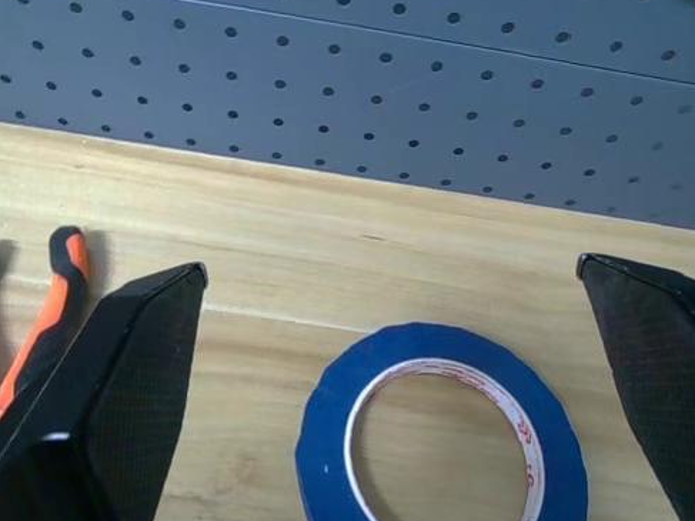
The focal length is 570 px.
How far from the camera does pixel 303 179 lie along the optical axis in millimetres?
312

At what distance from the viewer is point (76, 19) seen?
252 mm

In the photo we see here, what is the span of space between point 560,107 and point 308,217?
136 millimetres

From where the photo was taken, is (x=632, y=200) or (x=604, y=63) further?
(x=632, y=200)

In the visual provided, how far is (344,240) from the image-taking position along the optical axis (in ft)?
0.949

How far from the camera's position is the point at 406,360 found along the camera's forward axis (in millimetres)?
238

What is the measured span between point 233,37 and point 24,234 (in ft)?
0.446

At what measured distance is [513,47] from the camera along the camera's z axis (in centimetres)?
25.0

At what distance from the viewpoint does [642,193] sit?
31.3 centimetres

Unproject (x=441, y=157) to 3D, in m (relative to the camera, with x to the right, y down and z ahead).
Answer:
(0.051, -0.056, 0.304)

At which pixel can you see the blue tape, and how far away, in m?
(441,451), 0.227 m

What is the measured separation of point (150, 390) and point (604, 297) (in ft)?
0.248

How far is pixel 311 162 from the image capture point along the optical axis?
0.312 meters

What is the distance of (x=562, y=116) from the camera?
27.6cm

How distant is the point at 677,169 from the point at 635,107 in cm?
5.1

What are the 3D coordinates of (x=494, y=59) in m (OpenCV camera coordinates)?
(0.068, -0.093, 0.255)

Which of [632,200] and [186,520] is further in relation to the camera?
[632,200]

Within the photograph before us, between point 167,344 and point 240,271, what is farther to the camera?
point 240,271
